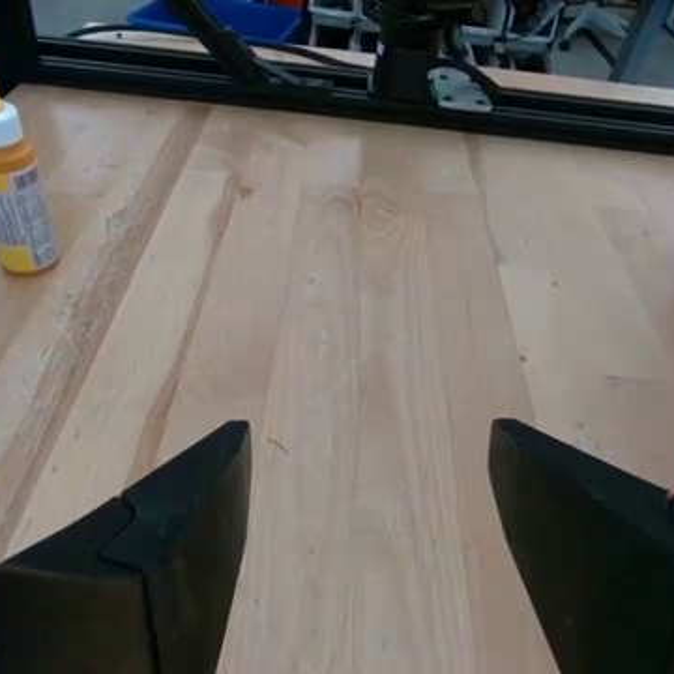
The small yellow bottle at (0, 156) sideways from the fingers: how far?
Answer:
Left: 17.3 cm
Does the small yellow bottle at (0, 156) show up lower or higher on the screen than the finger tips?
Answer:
Higher
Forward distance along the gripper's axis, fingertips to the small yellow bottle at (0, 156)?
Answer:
23.3 cm
